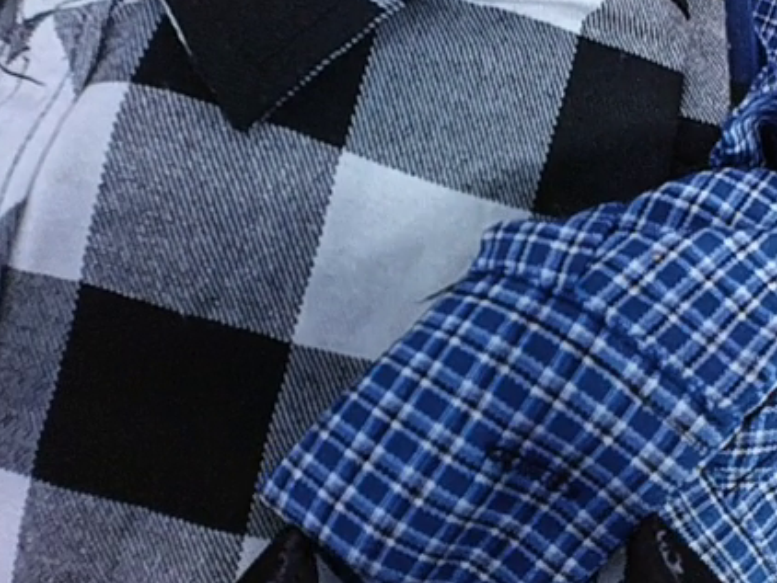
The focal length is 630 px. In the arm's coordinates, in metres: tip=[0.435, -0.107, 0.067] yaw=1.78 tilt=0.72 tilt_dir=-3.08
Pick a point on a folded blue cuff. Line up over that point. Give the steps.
Folded blue cuff: at (568, 379)
Going straight down, the gripper lands at: (474, 551)
Error right in the picture ≈ 0.013 m
Error up in the picture ≈ 0.028 m
Picture right, in the arm's axes = (cos(yaw), sin(yaw)) = (cos(1.78), sin(1.78)) = (-0.208, 0.978)
Picture up, in the arm's axes = (-sin(yaw), cos(yaw)) = (-0.978, -0.208)
Move = error right × picture right + error up × picture up = 0.013 × (-0.208, 0.978) + 0.028 × (-0.978, -0.208) = (-0.030, 0.007) m
Target = tip + move = (0.435, -0.107) + (-0.030, 0.007) = (0.405, -0.100) m
Distance to move = √((-0.030)² + 0.007²) = 0.031 m
Lined up already (within 0.02 m)? 0.031 ≥ 0.02, so no
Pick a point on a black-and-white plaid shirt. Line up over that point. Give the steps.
Black-and-white plaid shirt: at (197, 140)
Going straight down, the gripper lands at: (474, 551)
Error right in the picture ≈ -0.045 m
Error up in the picture ≈ 0.066 m
Picture right, in the arm's axes = (cos(yaw), sin(yaw)) = (cos(1.78), sin(1.78)) = (-0.208, 0.978)
Picture up, in the arm's axes = (-sin(yaw), cos(yaw)) = (-0.978, -0.208)
Move = error right × picture right + error up × picture up = -0.045 × (-0.208, 0.978) + 0.066 × (-0.978, -0.208) = (-0.055, -0.058) m
Target = tip + move = (0.435, -0.107) + (-0.055, -0.058) = (0.380, -0.165) m
Distance to move = √((-0.055)² + (-0.058)²) = 0.080 m
Lined up already (within 0.02 m)? 0.080 ≥ 0.02, so no
